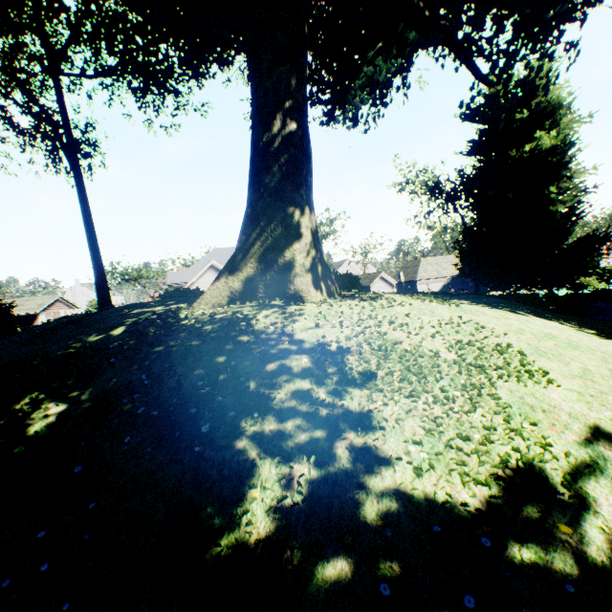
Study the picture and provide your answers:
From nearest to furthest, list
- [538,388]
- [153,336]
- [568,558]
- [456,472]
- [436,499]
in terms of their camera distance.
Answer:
[568,558] → [436,499] → [456,472] → [538,388] → [153,336]

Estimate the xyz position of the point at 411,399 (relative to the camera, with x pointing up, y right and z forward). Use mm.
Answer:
(-1395, 1581, 4578)

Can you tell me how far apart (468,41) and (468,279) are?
184 ft

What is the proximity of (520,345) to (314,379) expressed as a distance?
438cm

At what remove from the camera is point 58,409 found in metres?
5.50

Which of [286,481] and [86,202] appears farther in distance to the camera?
[86,202]

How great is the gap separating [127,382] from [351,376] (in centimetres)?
429

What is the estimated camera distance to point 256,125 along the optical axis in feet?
28.1

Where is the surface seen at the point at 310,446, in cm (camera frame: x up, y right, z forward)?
(-182, 6, 398)

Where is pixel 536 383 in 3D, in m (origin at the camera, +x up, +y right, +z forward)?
(-1.22, 3.62, 4.80)

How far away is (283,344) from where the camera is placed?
20.2 ft

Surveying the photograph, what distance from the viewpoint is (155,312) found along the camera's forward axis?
9.12 meters

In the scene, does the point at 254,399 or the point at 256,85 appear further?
the point at 256,85

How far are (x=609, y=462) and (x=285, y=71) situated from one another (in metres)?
10.4

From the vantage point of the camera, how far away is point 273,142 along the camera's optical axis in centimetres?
838

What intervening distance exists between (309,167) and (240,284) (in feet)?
13.2

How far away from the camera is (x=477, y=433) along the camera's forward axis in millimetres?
3857

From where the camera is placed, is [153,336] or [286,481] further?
[153,336]

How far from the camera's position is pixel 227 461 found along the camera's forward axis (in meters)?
3.94

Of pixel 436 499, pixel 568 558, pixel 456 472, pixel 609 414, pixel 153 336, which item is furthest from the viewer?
pixel 153 336

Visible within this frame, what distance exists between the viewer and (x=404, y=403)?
4.48 m

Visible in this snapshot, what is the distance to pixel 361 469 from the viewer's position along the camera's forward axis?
3.59 meters

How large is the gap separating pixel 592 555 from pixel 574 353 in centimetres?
473
